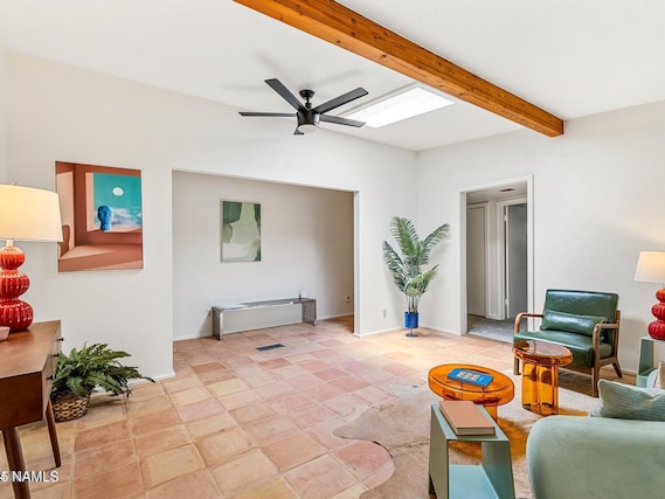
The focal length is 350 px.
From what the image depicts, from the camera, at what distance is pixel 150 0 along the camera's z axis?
2300mm

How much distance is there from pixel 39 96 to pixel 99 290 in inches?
69.8

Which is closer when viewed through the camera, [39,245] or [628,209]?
[39,245]

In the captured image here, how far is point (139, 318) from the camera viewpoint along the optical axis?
352cm

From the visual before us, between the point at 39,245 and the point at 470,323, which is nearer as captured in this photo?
the point at 39,245

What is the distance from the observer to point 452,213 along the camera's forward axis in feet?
18.2

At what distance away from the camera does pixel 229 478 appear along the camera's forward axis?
2.09 m

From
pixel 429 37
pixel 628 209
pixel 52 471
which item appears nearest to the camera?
pixel 52 471

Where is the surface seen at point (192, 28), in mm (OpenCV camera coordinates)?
(-1032, -1629, 2590)

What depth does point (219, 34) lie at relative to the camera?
2.65 m

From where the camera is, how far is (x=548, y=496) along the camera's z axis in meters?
1.34

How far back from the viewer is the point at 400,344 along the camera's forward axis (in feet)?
16.2

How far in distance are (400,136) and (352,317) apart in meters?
3.50

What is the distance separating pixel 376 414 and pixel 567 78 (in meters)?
3.49

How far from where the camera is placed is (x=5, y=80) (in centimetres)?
293

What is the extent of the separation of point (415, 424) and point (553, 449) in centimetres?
145

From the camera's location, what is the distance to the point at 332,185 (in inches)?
199

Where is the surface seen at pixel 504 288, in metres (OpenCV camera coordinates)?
(3.30, 0.74, 6.61)

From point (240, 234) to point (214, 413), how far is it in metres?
3.23

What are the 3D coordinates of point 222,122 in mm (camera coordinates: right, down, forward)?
(-1256, -1460, 4020)

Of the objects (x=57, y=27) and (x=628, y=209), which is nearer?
(x=57, y=27)

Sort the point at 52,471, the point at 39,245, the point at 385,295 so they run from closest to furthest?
the point at 52,471 → the point at 39,245 → the point at 385,295

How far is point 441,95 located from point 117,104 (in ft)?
10.4
